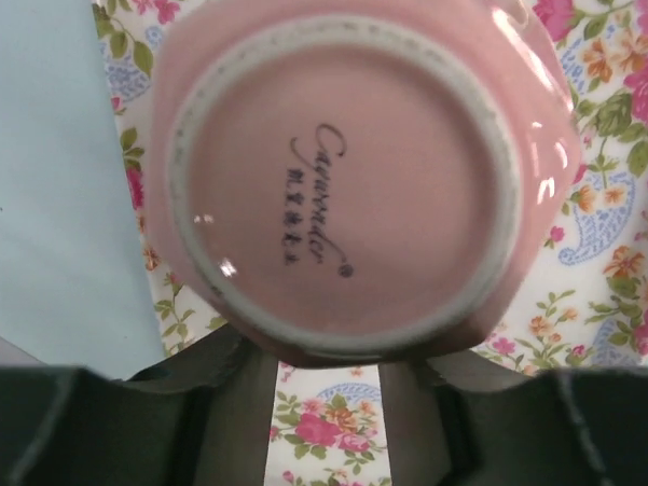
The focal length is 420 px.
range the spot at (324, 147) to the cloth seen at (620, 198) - 0.14 m.
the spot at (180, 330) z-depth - 0.22 m.
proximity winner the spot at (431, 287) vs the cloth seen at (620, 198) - The spot at (431, 287).
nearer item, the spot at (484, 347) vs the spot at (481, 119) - The spot at (481, 119).
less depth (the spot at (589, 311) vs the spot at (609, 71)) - The spot at (609, 71).
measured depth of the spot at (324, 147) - 0.08 m.
